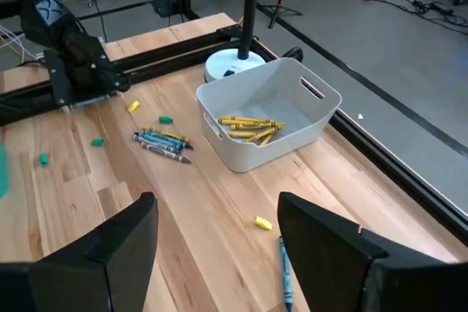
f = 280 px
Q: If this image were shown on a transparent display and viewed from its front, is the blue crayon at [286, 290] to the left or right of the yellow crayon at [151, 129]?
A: right
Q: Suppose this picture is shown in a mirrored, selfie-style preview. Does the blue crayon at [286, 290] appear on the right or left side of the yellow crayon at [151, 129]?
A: left
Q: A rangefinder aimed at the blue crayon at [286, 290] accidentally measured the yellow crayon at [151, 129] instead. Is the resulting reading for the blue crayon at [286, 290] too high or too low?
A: too high
